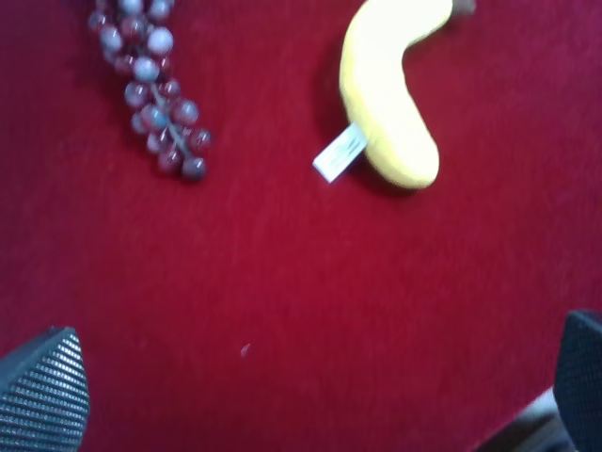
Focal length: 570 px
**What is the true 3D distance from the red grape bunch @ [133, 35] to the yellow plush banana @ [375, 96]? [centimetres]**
17.7 centimeters

